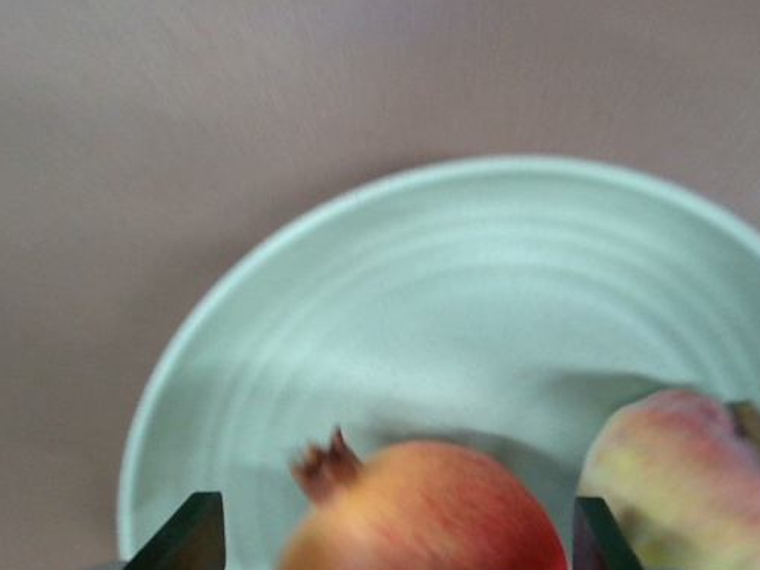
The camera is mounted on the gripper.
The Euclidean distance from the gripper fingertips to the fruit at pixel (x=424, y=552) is 22 millimetres.
